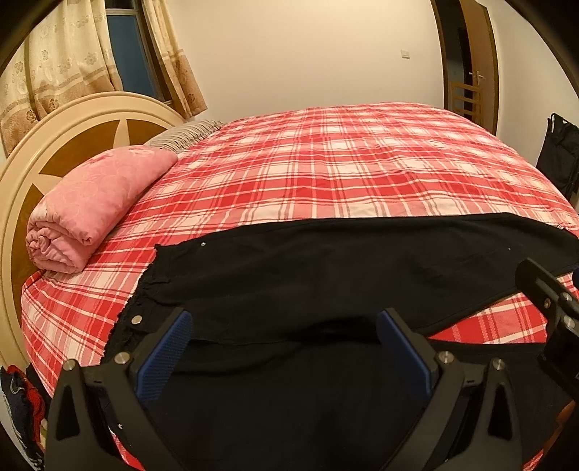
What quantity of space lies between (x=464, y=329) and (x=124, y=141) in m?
1.47

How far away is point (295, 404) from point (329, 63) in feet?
7.19

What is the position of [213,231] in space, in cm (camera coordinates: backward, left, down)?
(-38.0, 12.3, -2.8)

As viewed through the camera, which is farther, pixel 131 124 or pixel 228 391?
pixel 131 124

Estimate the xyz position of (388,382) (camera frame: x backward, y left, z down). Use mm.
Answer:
(-151, -92, 117)

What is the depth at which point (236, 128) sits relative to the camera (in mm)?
1030

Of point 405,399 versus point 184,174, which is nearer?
point 405,399

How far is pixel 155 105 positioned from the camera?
41.80 inches

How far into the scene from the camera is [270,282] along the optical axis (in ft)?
0.85

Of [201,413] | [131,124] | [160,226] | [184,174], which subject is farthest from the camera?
[131,124]

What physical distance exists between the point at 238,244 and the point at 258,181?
0.22 m

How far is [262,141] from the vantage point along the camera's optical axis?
0.73 m

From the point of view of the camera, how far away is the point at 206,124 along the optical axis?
42.39 inches

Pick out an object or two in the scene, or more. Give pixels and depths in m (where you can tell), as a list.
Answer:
- rolled pink quilt (91, 207)
- cream headboard (54, 145)
- red checked bedspread (326, 163): 0.503 m
- black pants (326, 265): 0.267 m

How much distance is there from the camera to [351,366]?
0.551ft

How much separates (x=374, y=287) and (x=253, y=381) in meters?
0.16

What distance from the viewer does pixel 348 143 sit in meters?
0.59

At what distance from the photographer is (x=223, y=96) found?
5.022 ft
